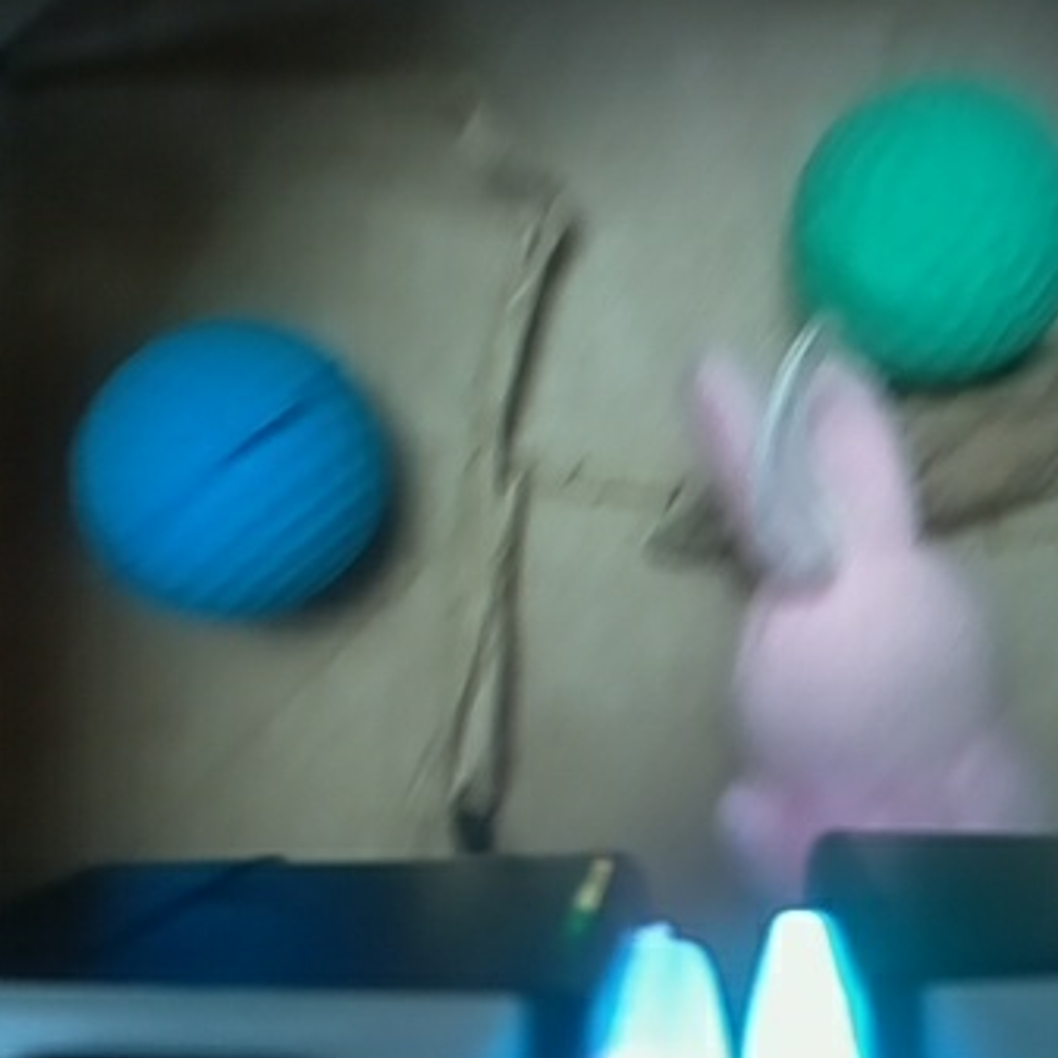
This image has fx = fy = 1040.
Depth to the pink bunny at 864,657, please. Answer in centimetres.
13.2 centimetres.
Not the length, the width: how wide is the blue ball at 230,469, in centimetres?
4.1 centimetres.
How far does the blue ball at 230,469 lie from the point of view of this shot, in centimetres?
13.3 centimetres.
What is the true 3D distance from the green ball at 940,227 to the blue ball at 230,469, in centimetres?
9.5 centimetres.
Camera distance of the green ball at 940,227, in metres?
0.127 metres.
